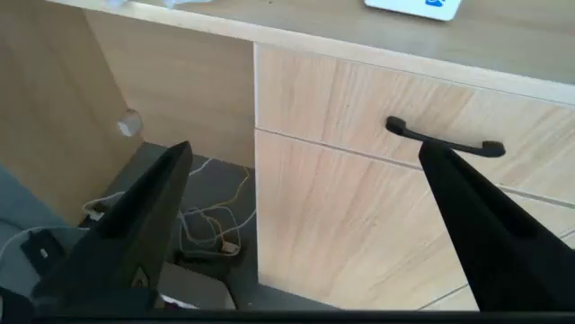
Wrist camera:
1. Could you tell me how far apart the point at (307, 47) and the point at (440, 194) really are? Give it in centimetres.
Approximately 22.2 centimetres.
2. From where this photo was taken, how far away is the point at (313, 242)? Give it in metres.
Approximately 0.741 metres.
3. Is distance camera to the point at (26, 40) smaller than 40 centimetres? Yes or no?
No.
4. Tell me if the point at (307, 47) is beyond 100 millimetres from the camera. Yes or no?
Yes.
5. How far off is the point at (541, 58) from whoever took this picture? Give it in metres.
Approximately 0.297 metres.
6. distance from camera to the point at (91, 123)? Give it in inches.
Approximately 44.9 inches.
